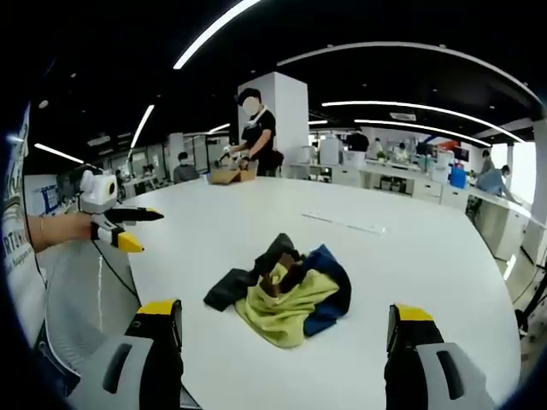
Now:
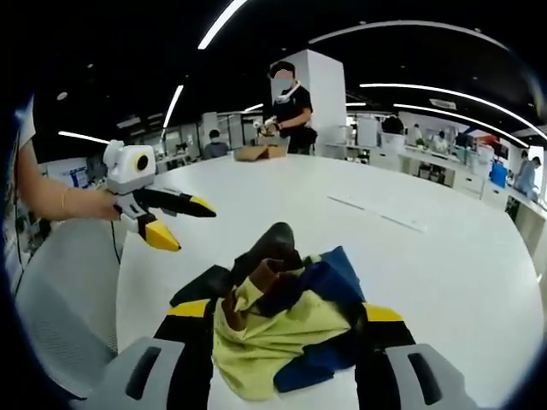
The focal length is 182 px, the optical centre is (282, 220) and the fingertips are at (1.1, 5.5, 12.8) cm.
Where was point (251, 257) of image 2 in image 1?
[268, 256]
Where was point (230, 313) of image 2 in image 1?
[268, 288]
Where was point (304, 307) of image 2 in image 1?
[310, 278]
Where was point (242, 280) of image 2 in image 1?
[270, 268]
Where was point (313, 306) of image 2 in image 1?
[315, 276]
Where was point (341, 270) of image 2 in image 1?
[328, 255]
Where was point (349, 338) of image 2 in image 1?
[340, 295]
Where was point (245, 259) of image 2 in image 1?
[263, 259]
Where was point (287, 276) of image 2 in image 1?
[294, 265]
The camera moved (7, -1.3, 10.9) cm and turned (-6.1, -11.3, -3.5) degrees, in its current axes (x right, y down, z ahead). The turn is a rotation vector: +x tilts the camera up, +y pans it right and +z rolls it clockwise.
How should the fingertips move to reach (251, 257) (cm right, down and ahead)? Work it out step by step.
Match in image 1: (268, 256)
Lens distortion: small
Without the rotation = (268, 256) rotated by (6.1, 11.3, 3.5) degrees = (302, 236)
Shift in x = 302 - 251 = 51 px
Pixels from centre = 302 - 282 = 20 px
Depth = (focal length · move right - pixels from centre · move ahead) / shift = (182 · 7 - 20 · 10.9) / 51 = (1274 - 218) / 51 = 1056 / 51 = 20.7 cm
Right of the camera = (x - centre x) · depth / focal length = (251 - 282) · 20.7 / 182 = -3.5 cm
Down from the camera = (y - centre y) · depth / focal length = (257 - 220) · 20.7 / 182 = 4.2 cm
Offset = (right, down, depth) - fingertips = (-3.5, 4.2, 20.7) - (1.1, 5.5, 12.8) = (-4.6, -1.3, 7.9) cm
Between the fingers? no
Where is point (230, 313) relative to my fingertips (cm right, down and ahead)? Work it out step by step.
Match in image 1: (268, 288)
Lens distortion: too large to triangulate
Depth ≈ 13.9 cm
Right of the camera ≈ -4.6 cm
Down from the camera ≈ 8.1 cm
Offset = (right, down, depth) - fingertips = (-4.6, 8.1, 13.9) - (1.1, 5.5, 12.8) = (-5.7, 2.6, 1.1) cm
Between the fingers? no
